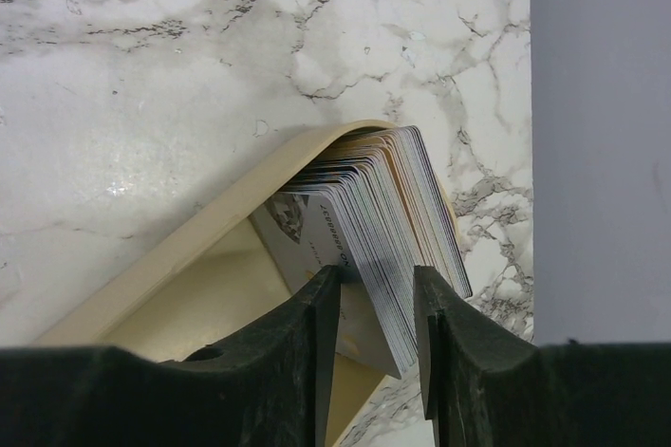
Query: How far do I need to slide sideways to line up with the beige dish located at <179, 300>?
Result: Left 3.1 inches.
